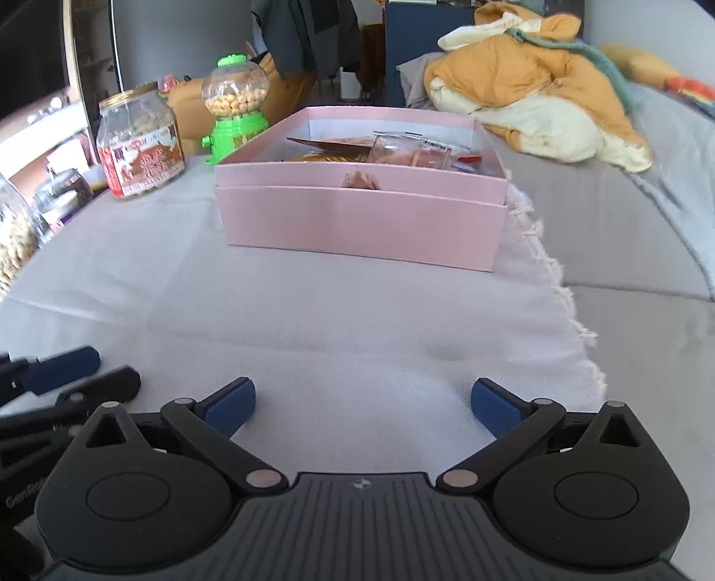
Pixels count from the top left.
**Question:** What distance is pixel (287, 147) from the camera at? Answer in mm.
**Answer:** Roughly 308 mm.

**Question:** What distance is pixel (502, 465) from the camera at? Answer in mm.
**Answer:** Roughly 59 mm.

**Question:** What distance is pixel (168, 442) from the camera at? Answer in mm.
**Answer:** Roughly 75 mm.

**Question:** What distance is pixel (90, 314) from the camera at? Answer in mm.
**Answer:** Roughly 192 mm.

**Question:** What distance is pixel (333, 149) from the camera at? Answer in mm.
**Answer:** Roughly 266 mm.

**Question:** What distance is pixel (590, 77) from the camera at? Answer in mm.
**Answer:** Roughly 579 mm.

